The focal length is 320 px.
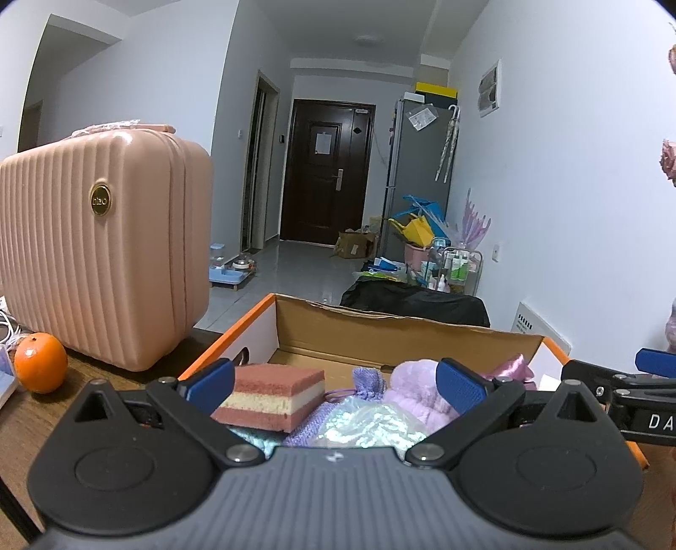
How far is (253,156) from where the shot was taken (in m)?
3.290

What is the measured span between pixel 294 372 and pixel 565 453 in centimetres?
18.2

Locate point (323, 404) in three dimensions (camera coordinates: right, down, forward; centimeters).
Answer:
(-0.9, 8.6, 21.4)

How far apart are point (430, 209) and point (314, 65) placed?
295.7 centimetres

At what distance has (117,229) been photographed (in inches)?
8.18

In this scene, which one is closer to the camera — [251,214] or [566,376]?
[566,376]

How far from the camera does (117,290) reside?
22.4 cm

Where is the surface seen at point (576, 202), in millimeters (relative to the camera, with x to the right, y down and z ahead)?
(831, -278, 833)

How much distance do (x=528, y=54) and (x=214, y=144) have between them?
229.2 cm

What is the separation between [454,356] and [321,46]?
4186mm

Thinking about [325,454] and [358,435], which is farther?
[358,435]

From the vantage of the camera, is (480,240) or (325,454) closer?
(325,454)

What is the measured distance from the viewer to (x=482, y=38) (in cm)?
164.7

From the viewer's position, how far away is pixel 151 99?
6.816 ft

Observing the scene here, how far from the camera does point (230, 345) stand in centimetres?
24.5

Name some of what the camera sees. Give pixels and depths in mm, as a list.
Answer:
- orange-edged cardboard box (406, 339): 337 mm
- layered pink sponge (275, 396): 179 mm

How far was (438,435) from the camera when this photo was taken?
66 millimetres

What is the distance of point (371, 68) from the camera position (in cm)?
355.2
